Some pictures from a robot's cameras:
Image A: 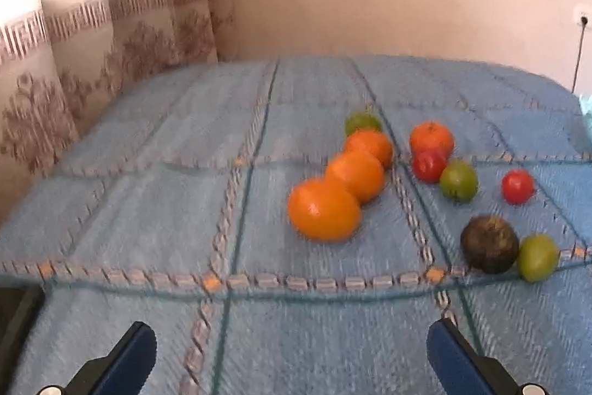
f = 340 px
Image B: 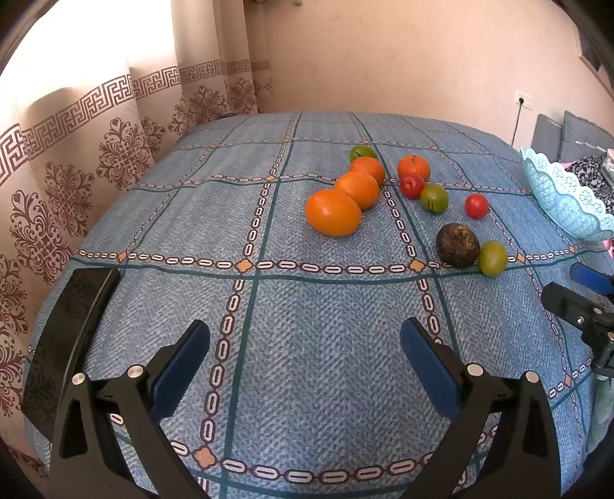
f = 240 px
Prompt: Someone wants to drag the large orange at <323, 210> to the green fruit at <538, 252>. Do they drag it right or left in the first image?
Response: right

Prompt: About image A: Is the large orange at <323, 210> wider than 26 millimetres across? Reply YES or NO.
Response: YES

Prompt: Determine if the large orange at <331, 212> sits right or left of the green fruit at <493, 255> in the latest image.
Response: left

